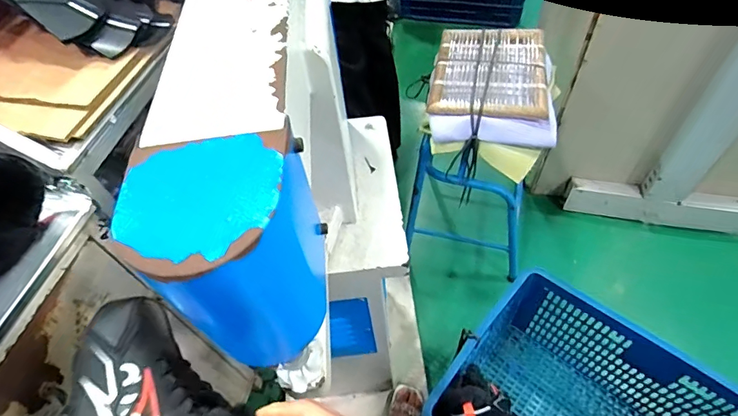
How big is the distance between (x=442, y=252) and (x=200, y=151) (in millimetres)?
1111

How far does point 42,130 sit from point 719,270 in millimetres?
1689

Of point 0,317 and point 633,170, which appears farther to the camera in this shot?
point 633,170

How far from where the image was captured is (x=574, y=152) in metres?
1.24

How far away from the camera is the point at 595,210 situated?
129.5 cm

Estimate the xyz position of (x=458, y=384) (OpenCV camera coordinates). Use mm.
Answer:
(169, 329, 803)

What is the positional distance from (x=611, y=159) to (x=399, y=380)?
84.1 centimetres

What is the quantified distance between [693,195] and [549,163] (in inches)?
15.95

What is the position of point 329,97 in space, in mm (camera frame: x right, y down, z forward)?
(-38, -108, 419)

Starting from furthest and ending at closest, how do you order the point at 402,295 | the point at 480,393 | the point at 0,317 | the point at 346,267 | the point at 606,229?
the point at 606,229 > the point at 402,295 > the point at 480,393 > the point at 346,267 > the point at 0,317

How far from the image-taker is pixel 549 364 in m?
1.07

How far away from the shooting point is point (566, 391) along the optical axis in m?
1.04

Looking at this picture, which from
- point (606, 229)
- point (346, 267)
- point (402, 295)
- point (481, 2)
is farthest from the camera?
point (481, 2)

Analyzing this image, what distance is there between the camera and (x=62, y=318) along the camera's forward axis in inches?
19.12

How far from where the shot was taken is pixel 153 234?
238mm

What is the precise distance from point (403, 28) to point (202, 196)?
2088 millimetres

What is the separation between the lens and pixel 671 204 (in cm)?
120.7

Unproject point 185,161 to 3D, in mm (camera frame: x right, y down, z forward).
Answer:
(-107, -27, 249)

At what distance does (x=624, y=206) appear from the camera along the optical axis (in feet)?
4.15

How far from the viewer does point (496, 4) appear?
6.488 feet

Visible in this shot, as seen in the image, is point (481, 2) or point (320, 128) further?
point (481, 2)

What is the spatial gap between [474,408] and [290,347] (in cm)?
56.8

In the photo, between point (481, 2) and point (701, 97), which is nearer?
point (701, 97)
